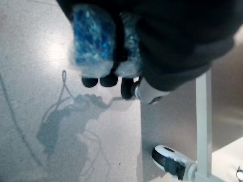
The camera depth at the spot at pixel [174, 53] is 7 cm.
The estimated distance from the spot at pixel [113, 145] to the spot at pixel [210, 157] is 31 cm.
The camera's distance to the spot at pixel [113, 145] comes out to 44 cm.
The estimated depth of the spot at pixel [30, 120] from the camera is 33 cm.
Out of the spot at pixel [135, 19] and the spot at pixel [210, 157], closest to the camera is the spot at pixel [135, 19].
